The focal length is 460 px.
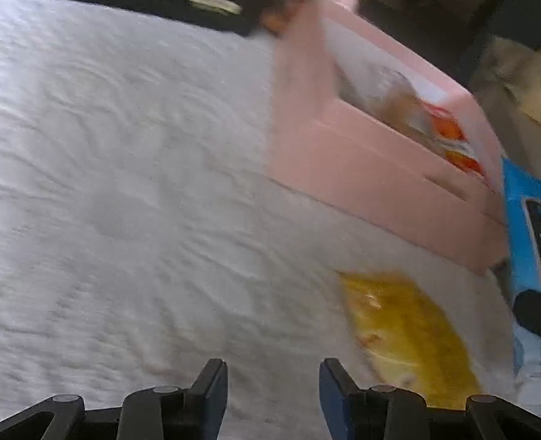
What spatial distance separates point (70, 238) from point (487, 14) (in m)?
2.324

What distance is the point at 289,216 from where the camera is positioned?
0.873 feet

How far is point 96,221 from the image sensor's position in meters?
0.196

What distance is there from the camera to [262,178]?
27.7 centimetres

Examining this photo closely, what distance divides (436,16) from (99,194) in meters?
4.105

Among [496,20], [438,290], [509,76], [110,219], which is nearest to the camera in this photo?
[110,219]

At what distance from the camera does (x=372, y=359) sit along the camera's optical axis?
0.712 ft

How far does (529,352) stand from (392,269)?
11.9cm

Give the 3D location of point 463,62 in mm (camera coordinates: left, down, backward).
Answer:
(-932, -785, -2001)

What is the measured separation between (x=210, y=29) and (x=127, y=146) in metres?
0.188

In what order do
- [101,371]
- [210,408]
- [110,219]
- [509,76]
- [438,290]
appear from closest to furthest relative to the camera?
[210,408] < [101,371] < [110,219] < [438,290] < [509,76]

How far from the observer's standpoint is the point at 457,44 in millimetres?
2102

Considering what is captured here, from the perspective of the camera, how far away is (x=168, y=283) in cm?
19.5

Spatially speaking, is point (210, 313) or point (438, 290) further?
point (438, 290)

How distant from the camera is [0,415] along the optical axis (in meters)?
0.123

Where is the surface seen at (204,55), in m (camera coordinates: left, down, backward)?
(0.051, -0.128, -0.338)

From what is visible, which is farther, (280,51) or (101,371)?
(280,51)

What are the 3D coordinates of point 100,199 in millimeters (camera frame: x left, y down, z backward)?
(80, -11, -205)

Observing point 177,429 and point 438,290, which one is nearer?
point 177,429

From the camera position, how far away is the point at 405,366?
8.19 inches

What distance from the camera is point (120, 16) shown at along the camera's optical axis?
31.9 centimetres

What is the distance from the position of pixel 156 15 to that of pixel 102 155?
0.179 meters

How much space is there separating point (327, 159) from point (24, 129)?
0.170 m
